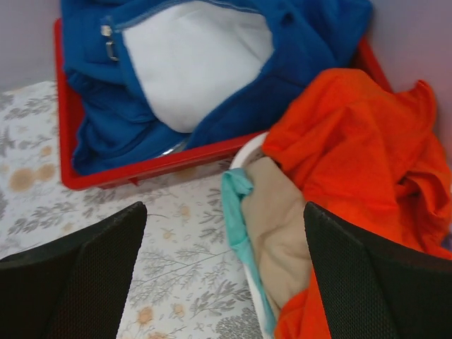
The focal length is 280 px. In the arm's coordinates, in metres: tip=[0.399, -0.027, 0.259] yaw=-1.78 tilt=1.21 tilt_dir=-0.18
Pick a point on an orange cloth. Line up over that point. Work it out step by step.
Orange cloth: pixel (355, 144)
Where the gripper would land: (236, 238)
Offset right in the image ≈ 0.116 m
Offset up in the image ≈ 0.083 m
Image right, in the arm's axes = (cos(yaw), sin(yaw)) = (cos(-1.78), sin(-1.78)) = (-0.208, -0.978)
Image up, in the arm's axes = (-sin(yaw), cos(yaw)) = (0.978, -0.208)
Move = offset right · image right + offset up · image up = 0.116 · (-0.208, -0.978) + 0.083 · (0.978, -0.208) = (0.057, -0.131) m
Target = tip + move = (0.399, -0.027) + (0.057, -0.131) = (0.456, -0.158) m
Length of the move = √(0.057² + (-0.131)²) = 0.143 m
Lined up before moving (within 0.02 m)? 0.143 ≥ 0.02, so no
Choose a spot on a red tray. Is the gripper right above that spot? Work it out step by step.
Red tray: pixel (71, 113)
Where the gripper would land: (236, 238)
Offset right in the image ≈ -0.233 m
Offset up in the image ≈ 0.174 m
Image right, in the arm's axes = (cos(yaw), sin(yaw)) = (cos(-1.78), sin(-1.78)) = (-0.208, -0.978)
Image up, in the arm's axes = (-sin(yaw), cos(yaw)) = (0.978, -0.208)
Move = offset right · image right + offset up · image up = -0.233 · (-0.208, -0.978) + 0.174 · (0.978, -0.208) = (0.219, 0.192) m
Target = tip + move = (0.399, -0.027) + (0.219, 0.192) = (0.618, 0.165) m
Length of the move = √(0.219² + 0.192²) = 0.291 m
Lined up (within 0.02 m)? 0.291 ≥ 0.02, so no
